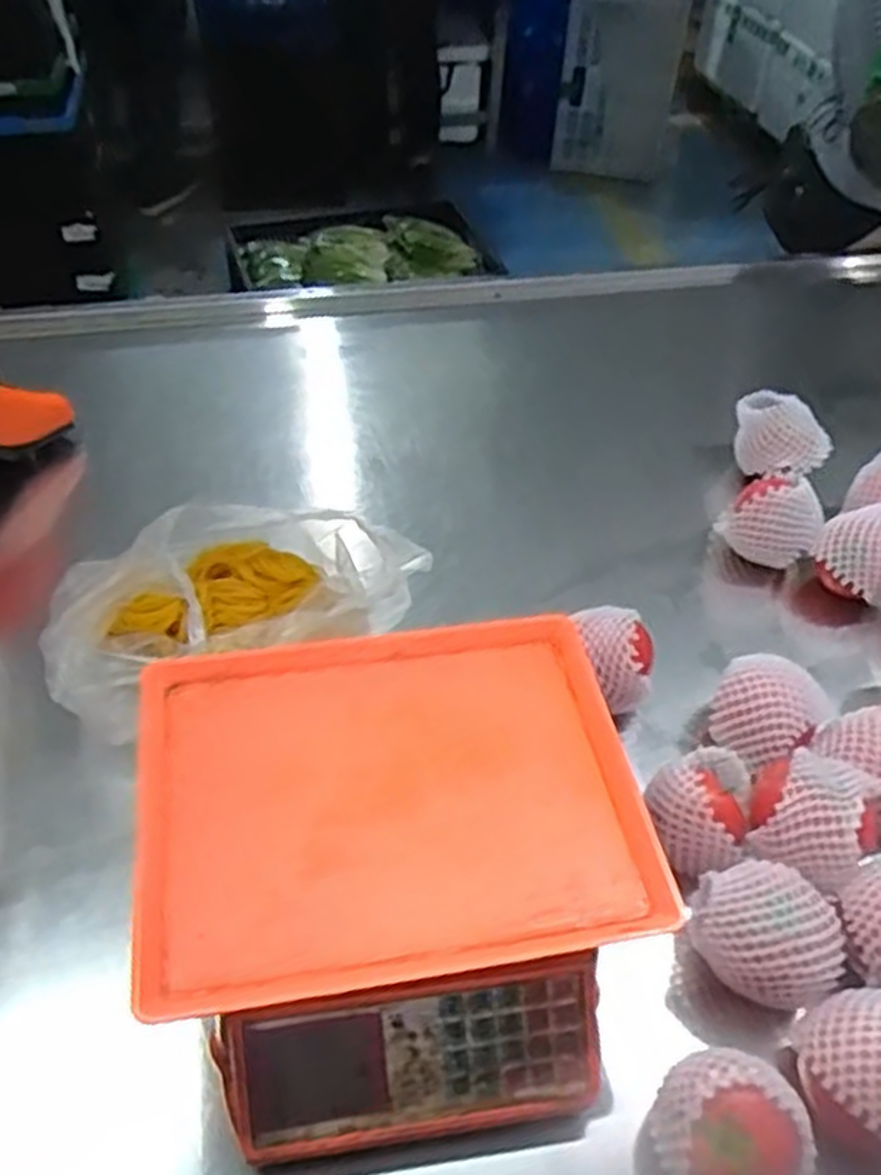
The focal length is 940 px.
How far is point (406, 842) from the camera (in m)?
0.57
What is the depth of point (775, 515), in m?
0.85
